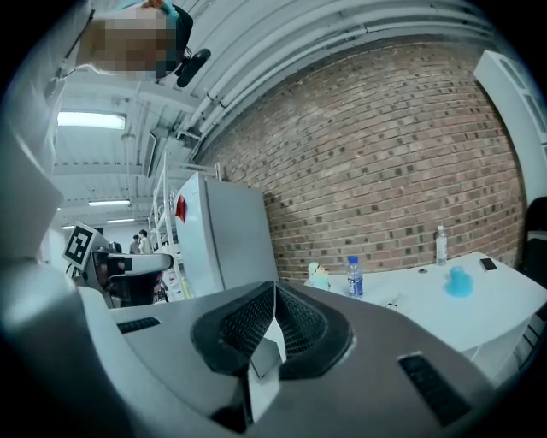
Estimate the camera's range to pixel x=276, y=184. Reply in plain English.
1.052 meters, roughly.
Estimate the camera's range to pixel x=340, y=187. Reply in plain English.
0.769 meters, roughly.
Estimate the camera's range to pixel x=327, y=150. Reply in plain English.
0.789 meters, roughly.
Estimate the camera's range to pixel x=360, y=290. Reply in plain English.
0.485 meters, roughly.
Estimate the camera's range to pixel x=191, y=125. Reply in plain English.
1.201 meters, roughly.
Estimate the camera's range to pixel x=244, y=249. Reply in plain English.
0.799 meters, roughly.
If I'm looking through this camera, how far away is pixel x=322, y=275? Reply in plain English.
It's 0.517 meters away.
